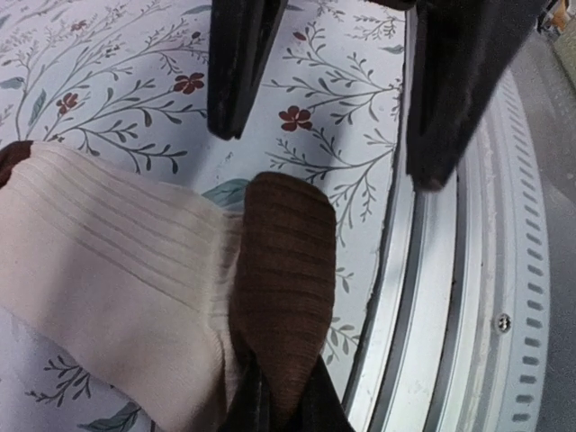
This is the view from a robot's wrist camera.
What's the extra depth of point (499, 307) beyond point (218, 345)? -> I'd say 1.2 in.
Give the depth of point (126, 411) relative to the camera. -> Somewhere near 3.5 in.
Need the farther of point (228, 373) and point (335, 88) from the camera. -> I'd go with point (335, 88).
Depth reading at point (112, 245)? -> It's about 4.2 in away.
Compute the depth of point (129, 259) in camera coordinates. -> About 4.2 in.
